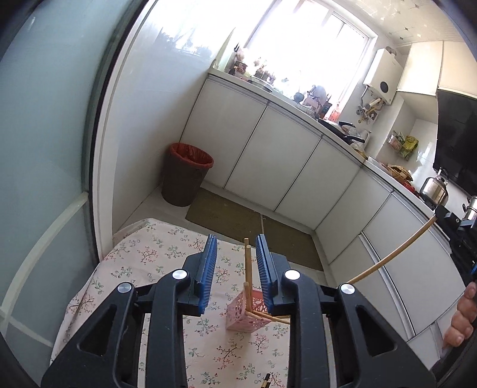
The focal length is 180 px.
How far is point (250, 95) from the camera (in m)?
0.963
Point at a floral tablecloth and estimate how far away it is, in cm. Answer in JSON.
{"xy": [155, 254], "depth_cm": 42.9}
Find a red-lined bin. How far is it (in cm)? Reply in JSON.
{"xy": [185, 176], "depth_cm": 92.4}
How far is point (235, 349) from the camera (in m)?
0.302
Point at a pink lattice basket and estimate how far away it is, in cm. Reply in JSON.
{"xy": [241, 316], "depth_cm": 30.5}
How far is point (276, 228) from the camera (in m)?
1.320
